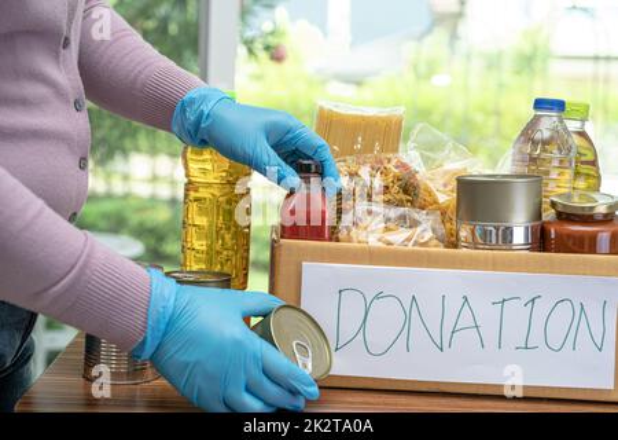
> Quick check: width of the blue latex glove seen at (219, 349)? Tell me briefly.
Roughly 11 cm.
> Please, the length of the metal food can seen at (117, 359)? Tell me briefly.
12 cm, roughly.
> Looking at the metal food can seen at (117, 359), how wide is it? Tell me briefly.
The metal food can seen at (117, 359): about 8 cm.
> Width across the plastic bottle of cooking oil seen at (216, 215), please. Tell me briefly.
7 cm or so.
> Camera-to-metal food can seen at (117, 359) range? Tell me briefly.
Estimated at 140 cm.
